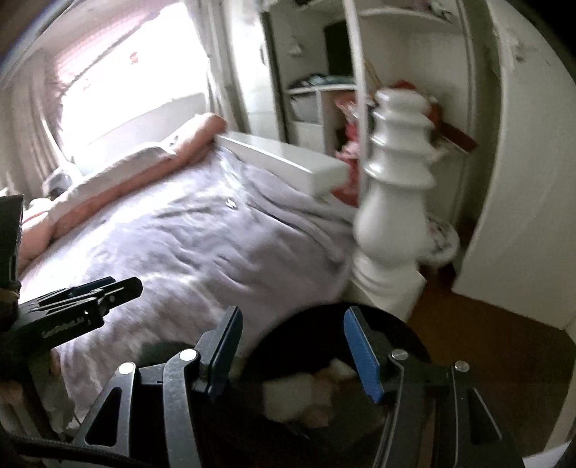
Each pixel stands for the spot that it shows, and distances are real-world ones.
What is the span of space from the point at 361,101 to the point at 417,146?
0.654 metres

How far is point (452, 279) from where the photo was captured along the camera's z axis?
78.7 centimetres

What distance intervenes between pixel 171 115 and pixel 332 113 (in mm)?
1613

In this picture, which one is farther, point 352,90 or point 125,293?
point 352,90

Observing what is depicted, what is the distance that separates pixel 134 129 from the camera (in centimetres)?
148.0

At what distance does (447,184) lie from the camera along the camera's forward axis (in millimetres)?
740

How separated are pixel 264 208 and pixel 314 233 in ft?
0.373

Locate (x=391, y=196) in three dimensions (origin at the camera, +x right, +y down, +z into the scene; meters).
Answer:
(0.103, -0.060, 0.202)

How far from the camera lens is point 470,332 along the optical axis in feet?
1.945

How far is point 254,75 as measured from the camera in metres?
1.259

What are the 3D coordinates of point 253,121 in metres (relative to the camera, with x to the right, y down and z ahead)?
(-0.310, -1.164, 1.660)

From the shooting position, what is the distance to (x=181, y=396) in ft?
0.171

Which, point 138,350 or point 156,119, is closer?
point 138,350

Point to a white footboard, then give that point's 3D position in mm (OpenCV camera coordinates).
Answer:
(284,162), at (-8, -158, 355)

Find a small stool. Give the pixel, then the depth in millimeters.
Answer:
(443, 241), 716 millimeters

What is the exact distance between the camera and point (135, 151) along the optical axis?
0.776 metres

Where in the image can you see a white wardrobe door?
(522,180)

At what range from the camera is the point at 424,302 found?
740 millimetres

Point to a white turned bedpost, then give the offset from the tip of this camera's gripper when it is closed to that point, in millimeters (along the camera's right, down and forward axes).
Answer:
[396, 202], offset (109, -91, 74)

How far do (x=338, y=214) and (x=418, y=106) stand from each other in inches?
7.74

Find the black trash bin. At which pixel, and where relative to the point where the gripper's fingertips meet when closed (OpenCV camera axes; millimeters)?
(407, 331), offset (124, 44, 72)

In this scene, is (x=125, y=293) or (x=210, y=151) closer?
(x=125, y=293)
